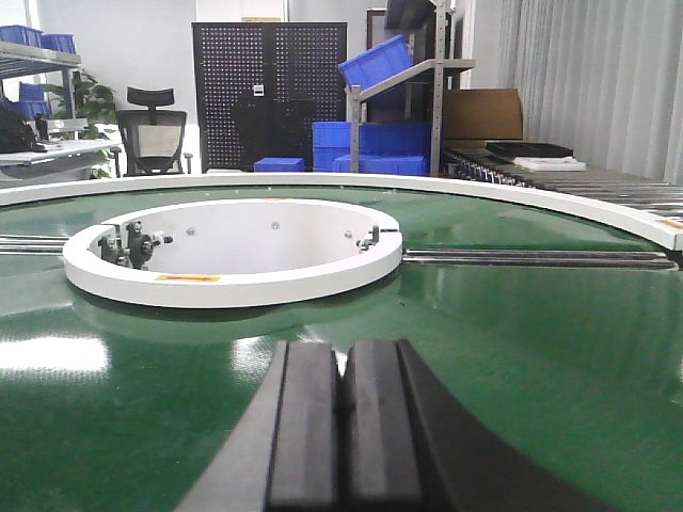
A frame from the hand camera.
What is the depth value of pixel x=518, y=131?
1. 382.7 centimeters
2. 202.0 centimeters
1

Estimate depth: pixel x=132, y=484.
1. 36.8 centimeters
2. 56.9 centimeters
1

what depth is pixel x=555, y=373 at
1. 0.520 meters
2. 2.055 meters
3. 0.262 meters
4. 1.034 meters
1

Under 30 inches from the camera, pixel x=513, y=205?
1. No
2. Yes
1

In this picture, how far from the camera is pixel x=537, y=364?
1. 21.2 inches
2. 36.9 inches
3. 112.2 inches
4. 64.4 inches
1

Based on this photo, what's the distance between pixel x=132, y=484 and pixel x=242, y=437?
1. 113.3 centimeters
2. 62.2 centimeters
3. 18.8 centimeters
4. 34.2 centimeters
4

